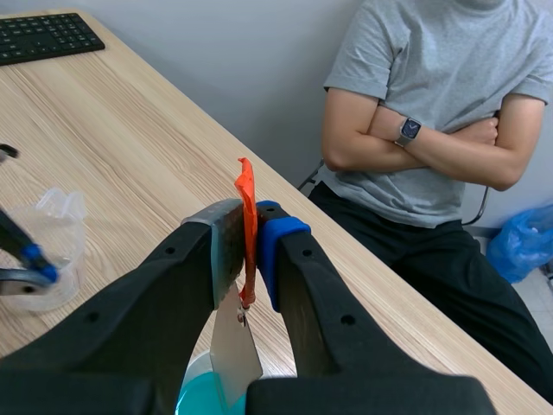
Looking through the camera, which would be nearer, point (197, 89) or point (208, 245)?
point (208, 245)

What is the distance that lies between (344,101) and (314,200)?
10.89 inches

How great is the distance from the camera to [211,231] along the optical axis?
0.328 feet

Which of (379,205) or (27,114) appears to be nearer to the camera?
(27,114)

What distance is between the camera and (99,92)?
60.5 cm

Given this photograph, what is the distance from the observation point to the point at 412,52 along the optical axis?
68.4cm

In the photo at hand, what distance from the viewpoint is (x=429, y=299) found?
2.597 feet

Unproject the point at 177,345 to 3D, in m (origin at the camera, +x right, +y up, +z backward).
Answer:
(-0.027, -0.037, -0.088)

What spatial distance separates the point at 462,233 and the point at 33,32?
3.410 ft

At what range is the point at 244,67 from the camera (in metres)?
0.90

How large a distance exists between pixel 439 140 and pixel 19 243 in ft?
2.33

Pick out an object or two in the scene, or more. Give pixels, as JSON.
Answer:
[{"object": "plate", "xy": [231, 346]}]

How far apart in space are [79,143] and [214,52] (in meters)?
0.46

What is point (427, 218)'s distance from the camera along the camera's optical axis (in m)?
0.83

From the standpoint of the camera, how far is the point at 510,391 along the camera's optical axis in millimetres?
478

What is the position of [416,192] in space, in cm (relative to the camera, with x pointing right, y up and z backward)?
(32.0, 3.2, -80.1)

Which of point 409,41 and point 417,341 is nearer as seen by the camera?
point 417,341

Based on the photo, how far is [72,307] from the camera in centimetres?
38.2
